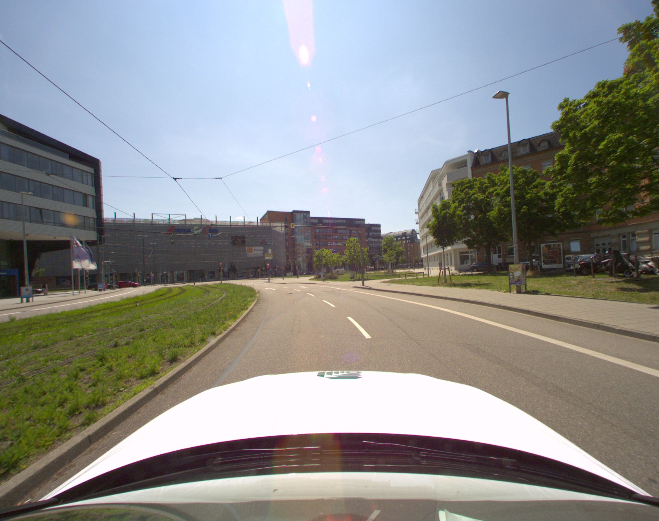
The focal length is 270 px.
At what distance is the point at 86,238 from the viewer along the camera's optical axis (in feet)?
145

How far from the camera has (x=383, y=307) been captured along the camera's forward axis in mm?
11193

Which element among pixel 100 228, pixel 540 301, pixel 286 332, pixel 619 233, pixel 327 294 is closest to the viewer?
pixel 286 332

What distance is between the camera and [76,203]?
44.1 metres

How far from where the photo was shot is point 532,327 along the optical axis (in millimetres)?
6451

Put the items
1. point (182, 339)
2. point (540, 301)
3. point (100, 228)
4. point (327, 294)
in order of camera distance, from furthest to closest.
point (100, 228) > point (327, 294) > point (540, 301) > point (182, 339)

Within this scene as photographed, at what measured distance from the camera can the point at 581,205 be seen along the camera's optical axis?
44.7 ft

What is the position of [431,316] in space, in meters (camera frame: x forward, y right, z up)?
(8.47, 3.24, -1.75)

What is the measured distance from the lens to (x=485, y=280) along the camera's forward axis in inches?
805

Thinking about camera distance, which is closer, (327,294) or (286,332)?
(286,332)

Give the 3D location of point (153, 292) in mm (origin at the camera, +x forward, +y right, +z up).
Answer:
(28362, -18128, -3344)

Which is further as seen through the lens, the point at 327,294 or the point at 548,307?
the point at 327,294

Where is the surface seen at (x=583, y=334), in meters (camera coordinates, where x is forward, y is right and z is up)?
(5.61, 5.43, -1.56)

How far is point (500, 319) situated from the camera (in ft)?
24.9

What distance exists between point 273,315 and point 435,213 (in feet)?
47.9

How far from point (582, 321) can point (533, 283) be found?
10510 millimetres

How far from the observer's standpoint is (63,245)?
44157mm

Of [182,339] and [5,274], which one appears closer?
[182,339]

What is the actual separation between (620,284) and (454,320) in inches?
394

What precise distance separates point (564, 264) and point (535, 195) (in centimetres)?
634

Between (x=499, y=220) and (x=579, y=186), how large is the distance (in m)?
10.0

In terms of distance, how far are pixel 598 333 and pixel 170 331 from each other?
394 inches

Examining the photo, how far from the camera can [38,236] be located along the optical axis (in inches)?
1531
